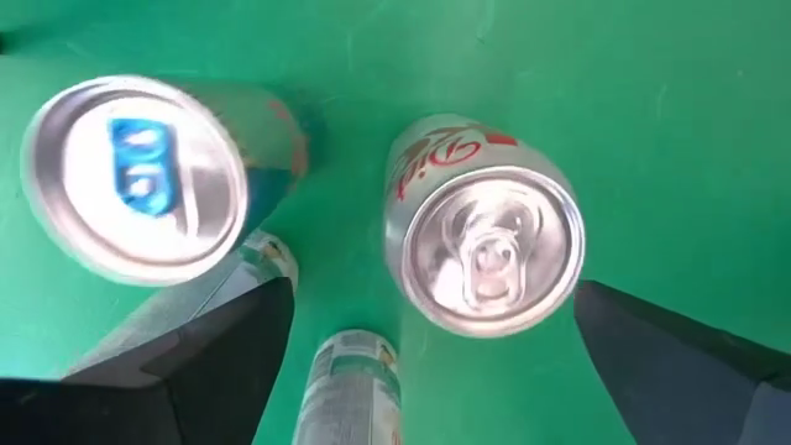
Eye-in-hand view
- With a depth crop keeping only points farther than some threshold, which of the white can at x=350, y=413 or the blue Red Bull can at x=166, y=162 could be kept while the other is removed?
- The white can
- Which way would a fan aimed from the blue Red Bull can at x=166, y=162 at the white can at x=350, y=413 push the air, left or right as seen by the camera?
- Right
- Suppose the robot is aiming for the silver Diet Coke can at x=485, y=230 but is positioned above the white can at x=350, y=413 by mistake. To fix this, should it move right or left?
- Right
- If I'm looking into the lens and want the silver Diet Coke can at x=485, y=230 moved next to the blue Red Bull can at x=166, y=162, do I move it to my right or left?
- Right
